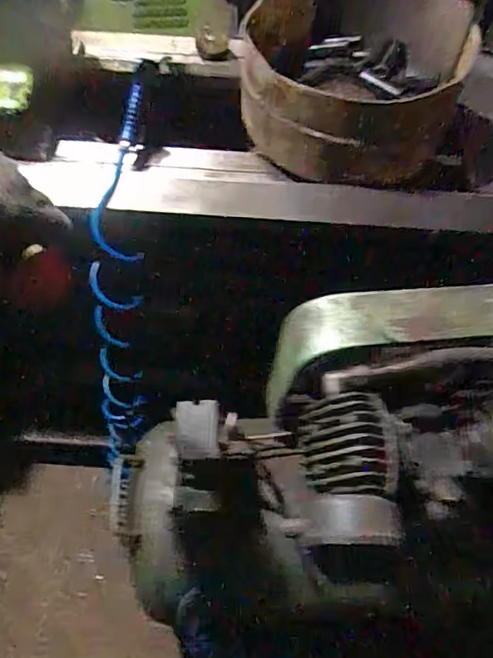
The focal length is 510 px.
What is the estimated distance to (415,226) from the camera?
2.338ft

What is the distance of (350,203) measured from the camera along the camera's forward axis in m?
0.703

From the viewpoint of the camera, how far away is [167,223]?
72.8 cm

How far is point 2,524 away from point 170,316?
28.14 inches

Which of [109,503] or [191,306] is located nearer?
[191,306]

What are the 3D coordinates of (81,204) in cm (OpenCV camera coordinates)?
(-23.1, -17.4, 71.1)

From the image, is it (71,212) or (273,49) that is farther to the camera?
(273,49)

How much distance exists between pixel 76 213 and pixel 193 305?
0.250 meters

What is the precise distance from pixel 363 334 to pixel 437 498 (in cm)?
21.1

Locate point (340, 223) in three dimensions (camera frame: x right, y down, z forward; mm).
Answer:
(130, -146, 712)

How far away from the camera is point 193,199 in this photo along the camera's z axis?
0.710 meters

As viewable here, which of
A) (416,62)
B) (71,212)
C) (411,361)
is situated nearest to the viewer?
(411,361)

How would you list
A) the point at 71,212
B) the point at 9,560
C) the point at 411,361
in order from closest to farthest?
the point at 411,361 < the point at 71,212 < the point at 9,560

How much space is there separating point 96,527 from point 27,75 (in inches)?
38.46

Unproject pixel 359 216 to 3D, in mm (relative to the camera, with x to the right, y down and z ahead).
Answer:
(155, -154, 708)

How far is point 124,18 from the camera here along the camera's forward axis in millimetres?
792

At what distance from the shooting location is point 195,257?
0.781 meters

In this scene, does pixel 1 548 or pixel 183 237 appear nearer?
pixel 183 237

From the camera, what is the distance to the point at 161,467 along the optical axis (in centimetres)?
84.7

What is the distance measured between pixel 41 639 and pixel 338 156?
1150mm

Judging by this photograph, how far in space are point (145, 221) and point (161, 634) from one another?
927mm

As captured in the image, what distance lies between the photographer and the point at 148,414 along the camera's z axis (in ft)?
3.490

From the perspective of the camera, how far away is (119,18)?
79.0cm
